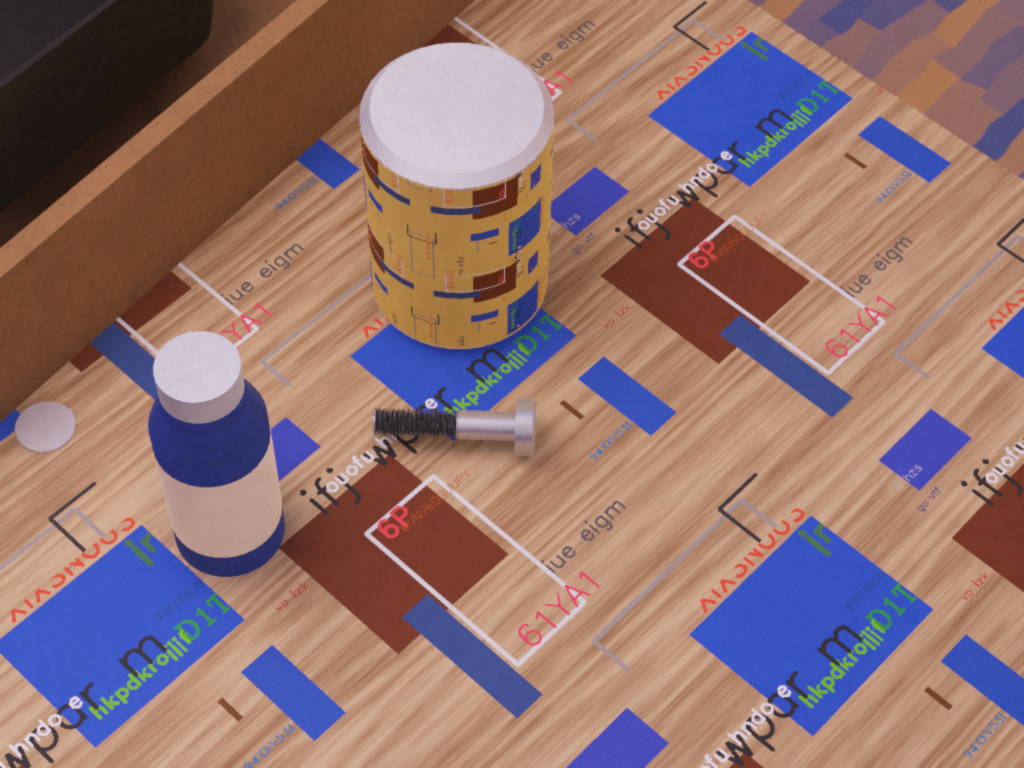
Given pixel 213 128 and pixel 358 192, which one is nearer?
pixel 213 128

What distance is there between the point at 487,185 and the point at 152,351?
0.570 ft

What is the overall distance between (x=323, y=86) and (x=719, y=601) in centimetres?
28.7

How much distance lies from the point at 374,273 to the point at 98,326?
0.116m

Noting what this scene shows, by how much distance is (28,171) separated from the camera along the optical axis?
2.652 ft

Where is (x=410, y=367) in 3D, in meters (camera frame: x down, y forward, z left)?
(-0.007, 0.839, 0.042)

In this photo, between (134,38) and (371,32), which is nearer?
(134,38)

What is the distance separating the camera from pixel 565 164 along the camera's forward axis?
90.2 centimetres

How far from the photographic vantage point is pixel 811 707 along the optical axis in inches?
29.68

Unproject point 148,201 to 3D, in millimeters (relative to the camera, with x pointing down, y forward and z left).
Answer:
(-73, 824, 146)

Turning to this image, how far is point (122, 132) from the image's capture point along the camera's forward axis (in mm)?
906

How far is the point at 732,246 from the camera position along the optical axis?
877 millimetres

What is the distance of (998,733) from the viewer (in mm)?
749

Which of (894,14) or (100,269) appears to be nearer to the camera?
(100,269)

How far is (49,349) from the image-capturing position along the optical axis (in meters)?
0.822

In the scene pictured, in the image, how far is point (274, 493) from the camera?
0.762m

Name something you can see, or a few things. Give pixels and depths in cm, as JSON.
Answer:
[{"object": "bolt", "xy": [464, 424], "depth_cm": 80.4}, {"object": "coin", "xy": [45, 427], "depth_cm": 81.8}]

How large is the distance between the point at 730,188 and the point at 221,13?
251 millimetres
